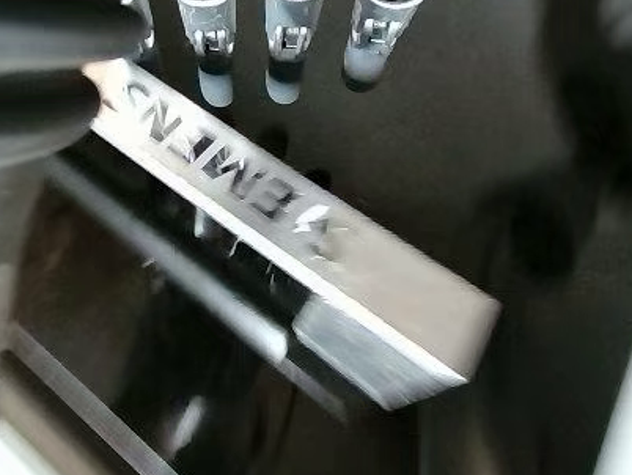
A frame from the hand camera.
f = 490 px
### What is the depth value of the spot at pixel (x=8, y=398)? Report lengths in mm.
About 145 mm

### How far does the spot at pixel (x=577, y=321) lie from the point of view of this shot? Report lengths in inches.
About 7.0 in

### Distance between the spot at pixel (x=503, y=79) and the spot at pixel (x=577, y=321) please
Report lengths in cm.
About 8.3 cm

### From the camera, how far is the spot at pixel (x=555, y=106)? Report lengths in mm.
About 186 mm

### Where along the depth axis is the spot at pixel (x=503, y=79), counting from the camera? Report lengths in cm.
About 18.4 cm

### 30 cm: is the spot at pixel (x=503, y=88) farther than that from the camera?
No

